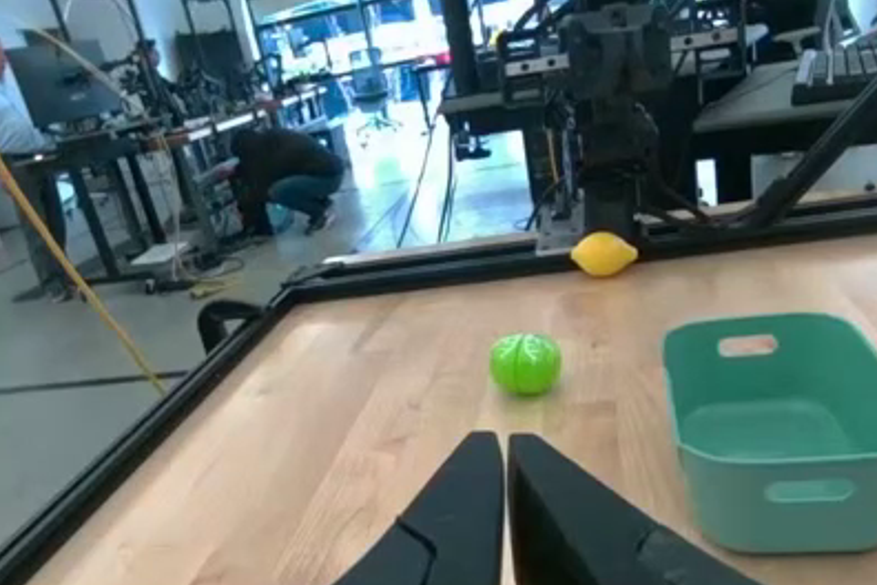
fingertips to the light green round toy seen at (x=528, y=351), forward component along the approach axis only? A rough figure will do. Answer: Approx. 362 mm
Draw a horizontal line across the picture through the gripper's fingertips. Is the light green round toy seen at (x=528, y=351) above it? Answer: Yes
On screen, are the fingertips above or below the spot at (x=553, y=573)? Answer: Above
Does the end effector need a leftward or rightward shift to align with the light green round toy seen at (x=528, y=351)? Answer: Right
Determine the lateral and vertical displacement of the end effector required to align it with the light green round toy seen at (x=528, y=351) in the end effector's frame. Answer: 47 mm to the right, then 115 mm down
